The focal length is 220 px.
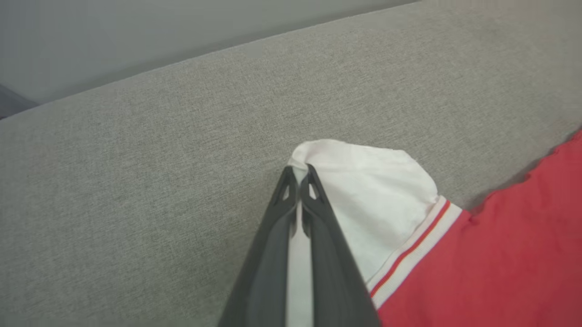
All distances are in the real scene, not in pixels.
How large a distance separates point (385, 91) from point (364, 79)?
0.02m

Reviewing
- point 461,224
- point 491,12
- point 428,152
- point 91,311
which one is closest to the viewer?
point 91,311

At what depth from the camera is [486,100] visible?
0.20 m

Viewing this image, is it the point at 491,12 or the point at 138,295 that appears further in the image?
the point at 491,12

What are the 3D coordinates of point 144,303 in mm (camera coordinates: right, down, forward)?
(-87, 89, 129)

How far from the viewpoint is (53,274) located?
0.13 metres

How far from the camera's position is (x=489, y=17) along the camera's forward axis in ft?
0.80

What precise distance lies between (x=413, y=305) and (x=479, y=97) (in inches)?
7.33

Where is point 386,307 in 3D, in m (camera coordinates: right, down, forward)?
(0.059, 0.094, 0.134)

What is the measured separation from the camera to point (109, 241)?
0.14 metres

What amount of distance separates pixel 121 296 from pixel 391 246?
171mm

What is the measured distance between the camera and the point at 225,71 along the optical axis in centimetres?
19.0

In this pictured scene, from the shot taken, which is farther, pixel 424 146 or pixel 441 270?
pixel 424 146

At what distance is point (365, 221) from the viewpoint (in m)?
0.14

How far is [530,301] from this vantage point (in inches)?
5.67

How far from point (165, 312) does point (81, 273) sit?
0.06 m

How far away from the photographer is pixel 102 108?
0.17m

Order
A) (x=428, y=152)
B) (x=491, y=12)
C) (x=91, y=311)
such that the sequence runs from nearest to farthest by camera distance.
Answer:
(x=91, y=311), (x=428, y=152), (x=491, y=12)

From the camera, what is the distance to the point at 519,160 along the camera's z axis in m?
0.18

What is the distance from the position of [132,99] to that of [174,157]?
0.07 metres

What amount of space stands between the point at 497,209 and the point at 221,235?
20.0 cm

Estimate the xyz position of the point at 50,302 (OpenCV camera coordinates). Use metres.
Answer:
(-0.146, 0.090, 0.124)
